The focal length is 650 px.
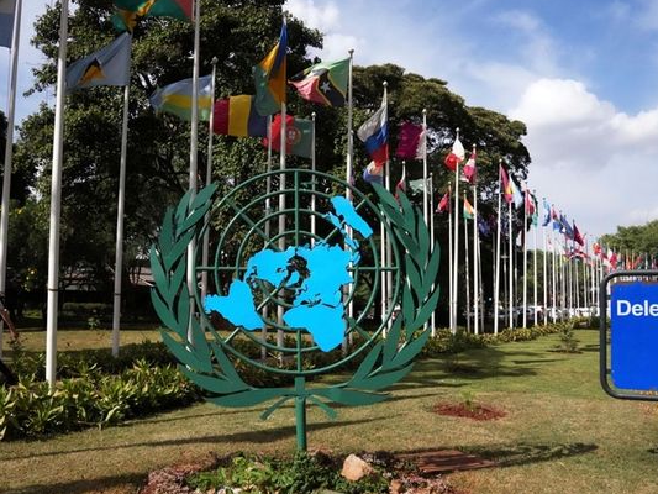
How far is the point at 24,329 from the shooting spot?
1078 inches

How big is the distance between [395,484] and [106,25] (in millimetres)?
18552

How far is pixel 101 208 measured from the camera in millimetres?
23124

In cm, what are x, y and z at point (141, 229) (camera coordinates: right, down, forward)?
(-826, -79, 2877)

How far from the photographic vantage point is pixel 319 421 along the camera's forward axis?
8916mm

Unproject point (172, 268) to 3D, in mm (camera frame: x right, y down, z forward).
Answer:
(-1570, 216, 6544)

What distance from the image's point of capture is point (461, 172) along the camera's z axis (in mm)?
29438

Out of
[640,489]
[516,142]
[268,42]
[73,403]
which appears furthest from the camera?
[516,142]

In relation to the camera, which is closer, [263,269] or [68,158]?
[263,269]

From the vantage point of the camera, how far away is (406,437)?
7.96 meters

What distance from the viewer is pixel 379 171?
58.1 feet

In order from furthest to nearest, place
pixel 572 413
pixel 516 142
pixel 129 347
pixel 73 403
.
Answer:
pixel 516 142 → pixel 129 347 → pixel 572 413 → pixel 73 403

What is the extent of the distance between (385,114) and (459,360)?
277 inches

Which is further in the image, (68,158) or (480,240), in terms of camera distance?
(480,240)

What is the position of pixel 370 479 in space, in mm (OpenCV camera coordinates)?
(377, 2087, 5859)

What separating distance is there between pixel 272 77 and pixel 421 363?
28.2ft

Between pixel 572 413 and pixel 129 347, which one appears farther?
pixel 129 347

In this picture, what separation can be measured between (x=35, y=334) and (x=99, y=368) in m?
14.8

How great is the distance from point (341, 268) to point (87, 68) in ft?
23.3

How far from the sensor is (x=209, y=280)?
22.1m

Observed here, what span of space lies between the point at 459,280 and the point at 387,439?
34.3m

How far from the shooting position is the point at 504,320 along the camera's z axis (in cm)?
4789

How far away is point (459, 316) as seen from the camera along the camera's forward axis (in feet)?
155
